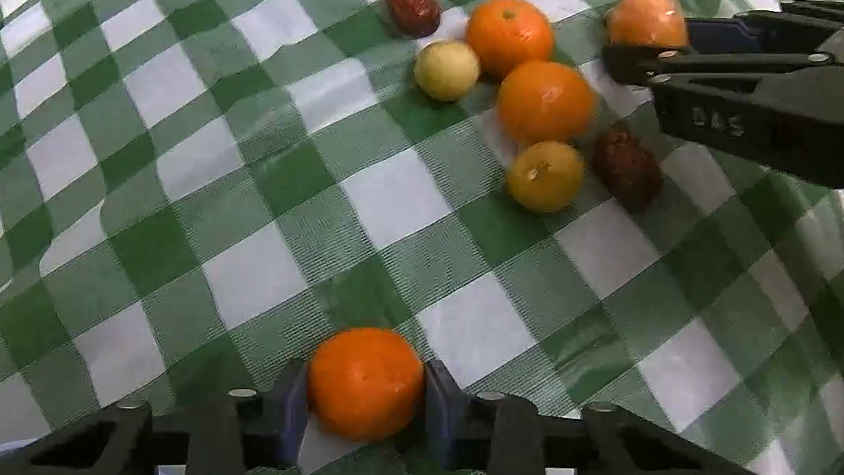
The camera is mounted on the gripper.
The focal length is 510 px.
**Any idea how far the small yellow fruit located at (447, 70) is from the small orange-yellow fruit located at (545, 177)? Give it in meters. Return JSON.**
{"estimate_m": 0.059}

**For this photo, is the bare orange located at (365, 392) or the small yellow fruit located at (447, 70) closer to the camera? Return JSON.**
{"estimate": "bare orange"}

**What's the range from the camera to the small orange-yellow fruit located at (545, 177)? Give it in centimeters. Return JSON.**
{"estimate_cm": 17.2}

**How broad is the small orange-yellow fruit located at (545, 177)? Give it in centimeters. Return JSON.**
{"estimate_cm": 2.6}

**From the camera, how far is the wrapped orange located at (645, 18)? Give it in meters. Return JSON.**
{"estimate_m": 0.186}

